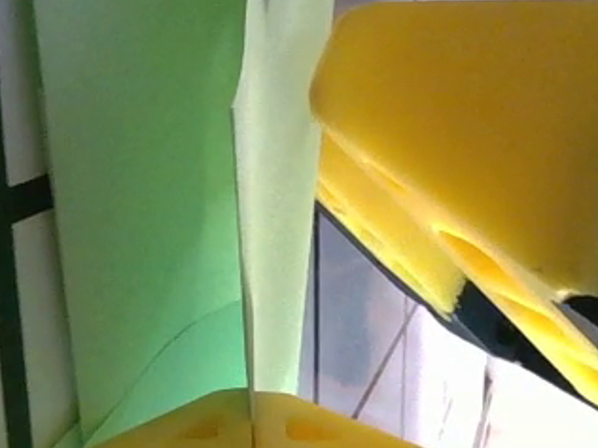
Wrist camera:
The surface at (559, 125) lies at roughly 79 mm from the camera.
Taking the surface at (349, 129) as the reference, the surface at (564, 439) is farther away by 574 mm.
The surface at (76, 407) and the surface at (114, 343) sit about 10 mm from each other.
